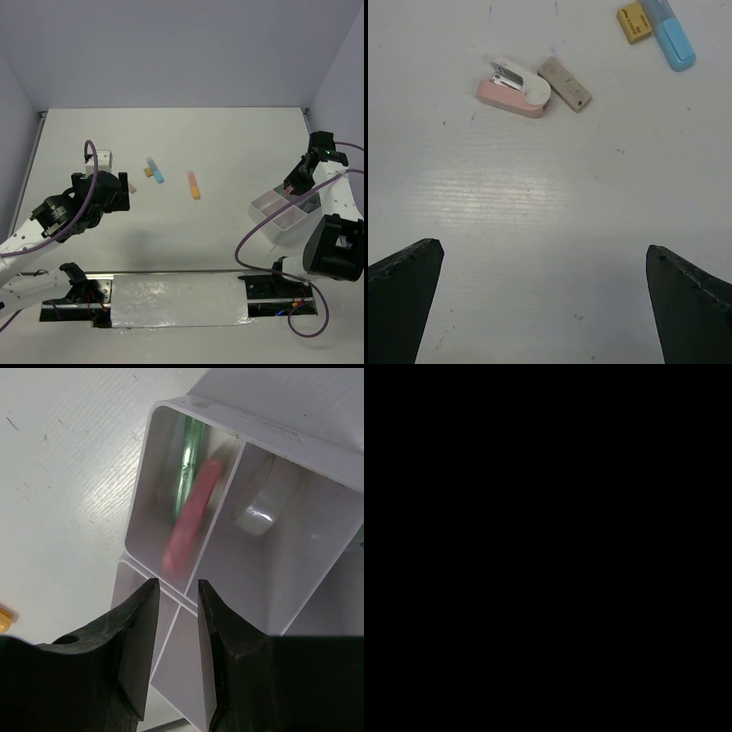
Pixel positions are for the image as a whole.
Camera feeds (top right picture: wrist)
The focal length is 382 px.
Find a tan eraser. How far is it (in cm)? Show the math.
Position in the image: (633, 22)
Edge pixels: (626, 5), (642, 39)
Size in pixels = √((642 − 626)² + (39 − 5)²) = 38 px
Physical size ≈ 3.5 cm
Distance from the camera = focal length × physical size / size in pixels = 382 × 3.5 / 38 = 35.2 cm
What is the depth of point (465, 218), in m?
0.355
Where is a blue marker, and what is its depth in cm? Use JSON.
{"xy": [664, 21], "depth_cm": 35.1}
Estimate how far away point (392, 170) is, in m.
0.356
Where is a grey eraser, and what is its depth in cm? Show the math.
Position in the image: (564, 83)
Edge pixels: (543, 62), (584, 106)
Size in pixels = √((584 − 543)² + (106 − 62)²) = 60 px
Physical size ≈ 5.6 cm
Distance from the camera = focal length × physical size / size in pixels = 382 × 5.6 / 60 = 35.7 cm
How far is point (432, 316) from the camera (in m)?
0.351
